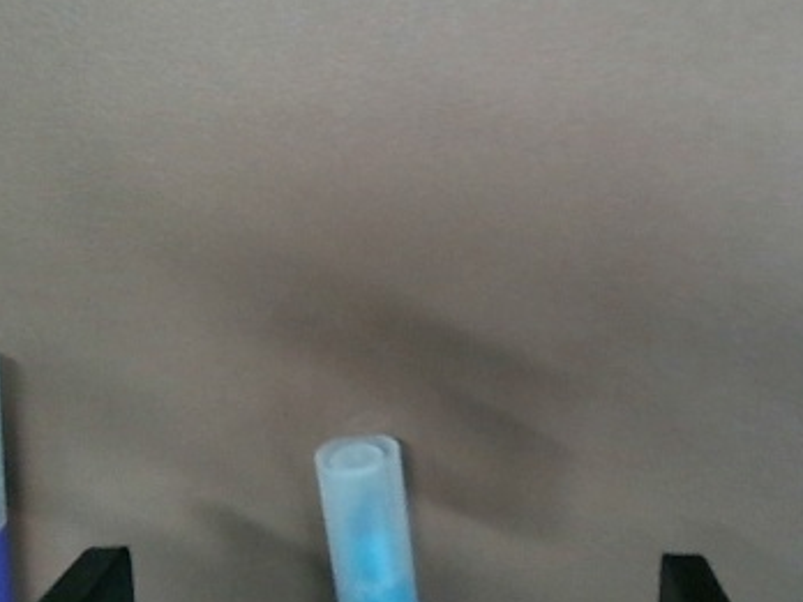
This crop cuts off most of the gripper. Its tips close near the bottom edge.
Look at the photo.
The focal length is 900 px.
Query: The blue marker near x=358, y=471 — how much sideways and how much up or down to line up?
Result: Left by 0.3 in / up by 0.7 in
